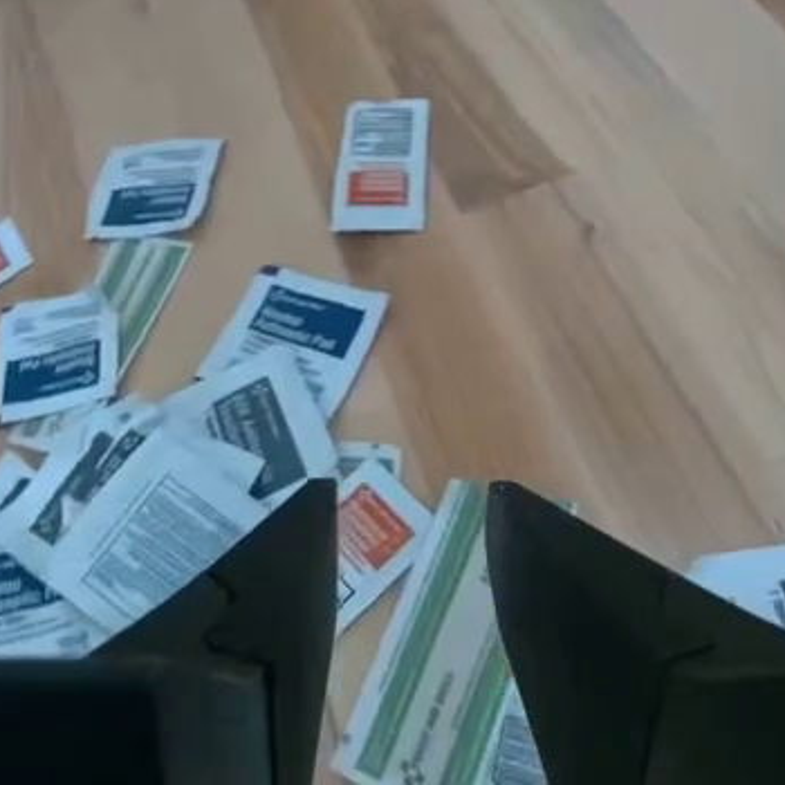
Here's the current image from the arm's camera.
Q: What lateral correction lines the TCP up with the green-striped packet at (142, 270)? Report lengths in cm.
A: 8.6cm to the left.
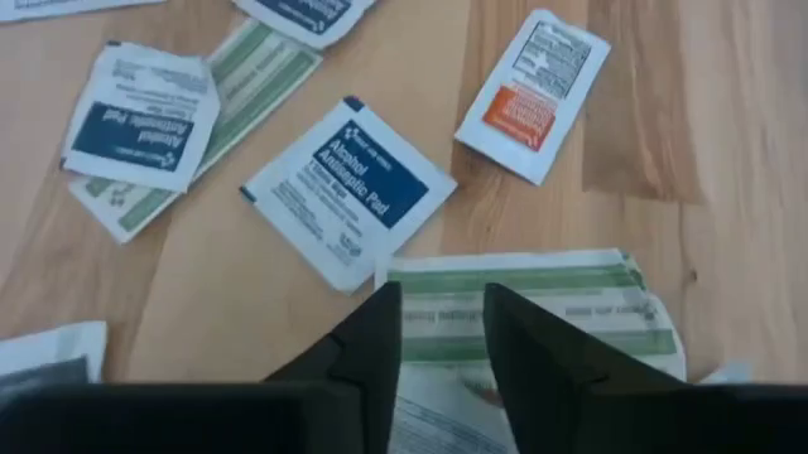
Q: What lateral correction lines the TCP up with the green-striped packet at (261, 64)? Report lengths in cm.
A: 6.2cm to the left.
